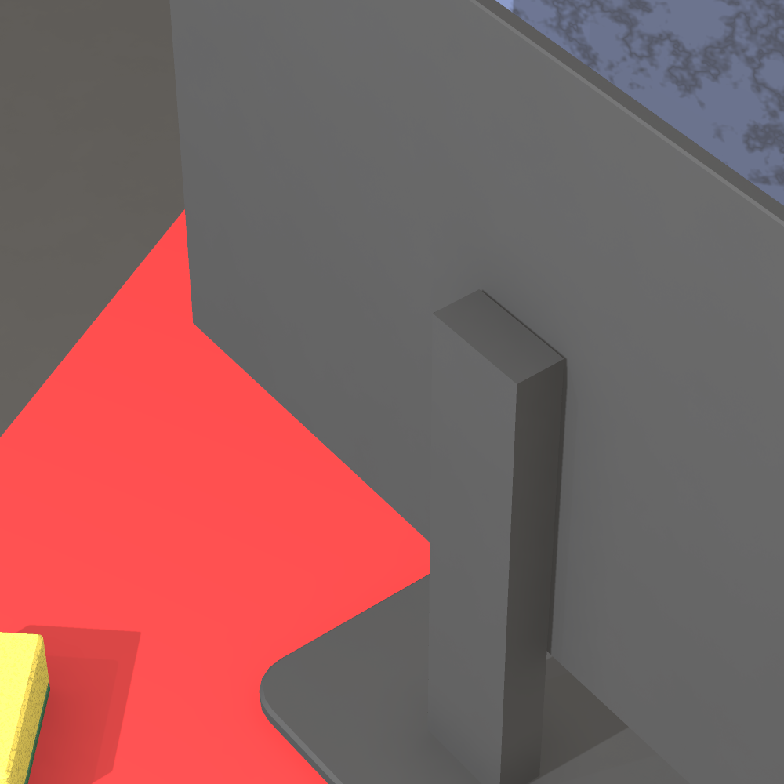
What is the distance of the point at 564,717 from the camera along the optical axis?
1264 millimetres

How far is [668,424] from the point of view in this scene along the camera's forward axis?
3.327 feet

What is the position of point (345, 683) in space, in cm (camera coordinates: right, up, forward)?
(-2.3, -14.4, 128.1)

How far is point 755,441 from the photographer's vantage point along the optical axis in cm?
97.0

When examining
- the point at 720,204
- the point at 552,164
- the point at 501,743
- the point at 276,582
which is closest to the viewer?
the point at 720,204

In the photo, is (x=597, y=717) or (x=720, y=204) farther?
(x=597, y=717)

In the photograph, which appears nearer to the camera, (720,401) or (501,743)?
(720,401)

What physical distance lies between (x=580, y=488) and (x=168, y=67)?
1972 millimetres

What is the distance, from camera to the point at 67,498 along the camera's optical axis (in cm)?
139.0

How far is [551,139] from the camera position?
0.995m

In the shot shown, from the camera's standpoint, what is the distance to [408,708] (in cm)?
126.9

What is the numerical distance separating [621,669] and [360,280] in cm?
21.1

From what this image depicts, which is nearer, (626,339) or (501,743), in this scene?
(626,339)

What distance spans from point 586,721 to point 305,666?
0.468ft

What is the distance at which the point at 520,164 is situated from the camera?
102.0 cm

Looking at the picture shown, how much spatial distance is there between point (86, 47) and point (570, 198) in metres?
2.087

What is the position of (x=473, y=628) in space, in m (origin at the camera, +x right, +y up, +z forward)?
(0.037, -0.107, 1.170)

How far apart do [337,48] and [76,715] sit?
37.9 cm

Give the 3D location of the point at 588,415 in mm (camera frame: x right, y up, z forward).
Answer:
(81, -9, 1060)

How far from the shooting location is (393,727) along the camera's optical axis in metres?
1.260

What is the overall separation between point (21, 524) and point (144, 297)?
192 millimetres

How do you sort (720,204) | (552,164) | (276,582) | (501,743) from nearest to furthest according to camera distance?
1. (720,204)
2. (552,164)
3. (501,743)
4. (276,582)

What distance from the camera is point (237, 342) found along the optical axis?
4.300ft
